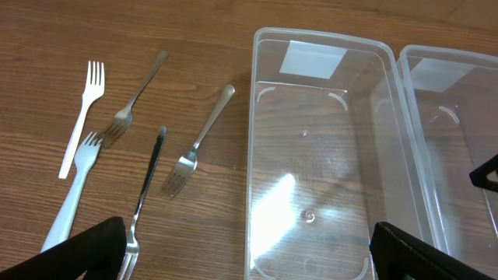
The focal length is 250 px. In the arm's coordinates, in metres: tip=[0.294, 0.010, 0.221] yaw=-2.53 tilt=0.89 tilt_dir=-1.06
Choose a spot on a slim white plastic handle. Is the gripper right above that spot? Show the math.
Slim white plastic handle: pixel (78, 127)
Going straight down, the gripper lands at: (224, 246)
Error right in the picture: about -0.204 m
Error up in the picture: about 0.146 m
Picture right, in the arm's axes = (cos(yaw), sin(yaw)) = (cos(-2.53), sin(-2.53)) = (-0.819, -0.574)
Picture up, in the arm's axes = (-sin(yaw), cos(yaw)) = (0.574, -0.819)
Move = error right * picture right + error up * picture up = -0.204 * (-0.819, -0.574) + 0.146 * (0.574, -0.819) = (0.251, -0.002) m
Goal = tip + move = (0.294, 0.010) + (0.251, -0.002) = (0.545, 0.008) m
Distance to move = sqrt(0.251^2 + (-0.002)^2) = 0.251 m
Lined up (within 0.02 m)? 0.251 >= 0.02, so no
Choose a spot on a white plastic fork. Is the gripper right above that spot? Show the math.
White plastic fork: pixel (96, 75)
Going straight down, the gripper lands at: (224, 246)
Error right in the picture: about -0.205 m
Error up in the picture: about 0.234 m
Picture right, in the arm's axes = (cos(yaw), sin(yaw)) = (cos(-2.53), sin(-2.53)) = (-0.819, -0.574)
Picture up, in the arm's axes = (-sin(yaw), cos(yaw)) = (0.574, -0.819)
Move = error right * picture right + error up * picture up = -0.205 * (-0.819, -0.574) + 0.234 * (0.574, -0.819) = (0.302, -0.074) m
Goal = tip + move = (0.294, 0.010) + (0.302, -0.074) = (0.596, -0.064) m
Distance to move = sqrt(0.302^2 + (-0.074)^2) = 0.311 m
Lined up (within 0.02 m)? 0.311 >= 0.02, so no
